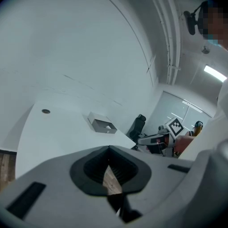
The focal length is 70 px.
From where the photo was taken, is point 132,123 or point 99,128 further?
point 132,123

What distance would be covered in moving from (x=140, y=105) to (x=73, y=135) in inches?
63.75

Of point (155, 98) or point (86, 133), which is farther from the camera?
point (155, 98)

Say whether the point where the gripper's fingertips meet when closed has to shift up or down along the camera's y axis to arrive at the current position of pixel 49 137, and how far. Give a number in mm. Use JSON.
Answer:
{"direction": "down", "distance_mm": 58}

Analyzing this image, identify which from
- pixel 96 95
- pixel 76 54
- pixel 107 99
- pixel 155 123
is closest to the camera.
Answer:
pixel 76 54

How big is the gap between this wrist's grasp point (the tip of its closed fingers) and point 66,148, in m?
0.26

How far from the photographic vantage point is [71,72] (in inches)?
16.45

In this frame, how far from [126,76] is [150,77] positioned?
0.89 m

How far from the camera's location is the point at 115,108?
1.03 meters

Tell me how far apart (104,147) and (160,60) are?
231.4 cm

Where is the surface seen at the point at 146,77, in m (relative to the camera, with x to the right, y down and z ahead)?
(0.678, -0.725, 1.223)

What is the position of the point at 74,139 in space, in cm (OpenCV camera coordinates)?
(-21.0, 14.0, 31.3)

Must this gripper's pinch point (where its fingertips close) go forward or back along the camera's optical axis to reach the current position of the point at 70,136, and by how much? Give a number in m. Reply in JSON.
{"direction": "forward", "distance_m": 0.204}

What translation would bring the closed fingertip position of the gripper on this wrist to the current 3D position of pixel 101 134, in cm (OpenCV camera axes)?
(-9.6, 11.3, 40.4)

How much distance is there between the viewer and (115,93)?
34.19 inches

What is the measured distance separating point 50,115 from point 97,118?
1.243ft

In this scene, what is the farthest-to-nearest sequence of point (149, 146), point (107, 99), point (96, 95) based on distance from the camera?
point (107, 99)
point (96, 95)
point (149, 146)

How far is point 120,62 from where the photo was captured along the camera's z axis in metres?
0.68

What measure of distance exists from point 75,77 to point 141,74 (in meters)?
1.08

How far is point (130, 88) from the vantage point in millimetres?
1032

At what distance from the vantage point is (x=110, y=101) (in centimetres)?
87.9

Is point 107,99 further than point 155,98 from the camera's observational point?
No

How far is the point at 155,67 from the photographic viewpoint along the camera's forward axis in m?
1.28

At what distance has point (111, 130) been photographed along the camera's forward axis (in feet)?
1.95

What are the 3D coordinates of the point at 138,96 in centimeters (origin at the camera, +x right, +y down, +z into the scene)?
(52.0, -35.6, 135.7)

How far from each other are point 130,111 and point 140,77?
2.220ft
